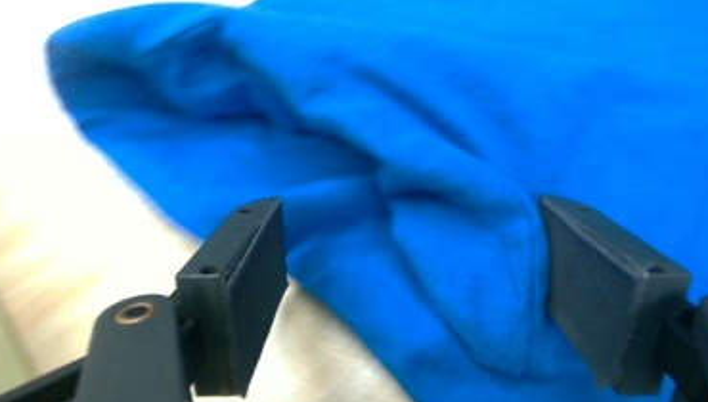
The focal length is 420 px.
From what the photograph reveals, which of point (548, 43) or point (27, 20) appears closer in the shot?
point (548, 43)

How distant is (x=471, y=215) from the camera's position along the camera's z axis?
9.9cm

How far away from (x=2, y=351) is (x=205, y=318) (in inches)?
3.30

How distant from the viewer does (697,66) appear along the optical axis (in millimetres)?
125

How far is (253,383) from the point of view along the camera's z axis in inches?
4.15

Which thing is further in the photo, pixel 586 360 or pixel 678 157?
pixel 678 157

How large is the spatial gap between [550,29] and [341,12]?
7.8 centimetres

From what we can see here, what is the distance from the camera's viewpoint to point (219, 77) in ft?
0.411

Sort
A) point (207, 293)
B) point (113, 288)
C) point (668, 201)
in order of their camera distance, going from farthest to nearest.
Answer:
point (113, 288)
point (668, 201)
point (207, 293)

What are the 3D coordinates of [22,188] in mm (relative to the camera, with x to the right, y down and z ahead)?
(-111, -4, 144)

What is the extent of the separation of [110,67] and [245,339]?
0.334 ft

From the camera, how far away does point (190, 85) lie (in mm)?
126

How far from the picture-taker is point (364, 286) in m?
0.097

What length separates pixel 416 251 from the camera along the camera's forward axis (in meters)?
0.097

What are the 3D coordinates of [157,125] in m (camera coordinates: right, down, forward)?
(-0.061, -0.024, 0.133)

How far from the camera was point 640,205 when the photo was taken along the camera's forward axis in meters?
0.102

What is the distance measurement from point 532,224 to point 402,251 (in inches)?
1.20
